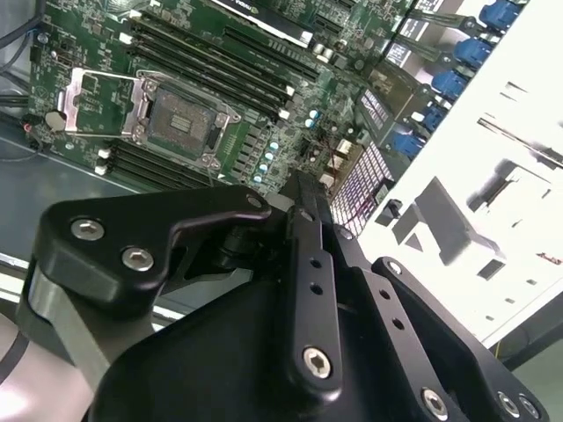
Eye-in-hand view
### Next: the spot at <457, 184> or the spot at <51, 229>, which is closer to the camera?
the spot at <51, 229>

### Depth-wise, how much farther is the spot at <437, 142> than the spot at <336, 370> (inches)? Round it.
around 5in

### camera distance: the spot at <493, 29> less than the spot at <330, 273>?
no

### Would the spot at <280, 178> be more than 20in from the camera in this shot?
no

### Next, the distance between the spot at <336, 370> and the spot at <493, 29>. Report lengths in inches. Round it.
around 8in

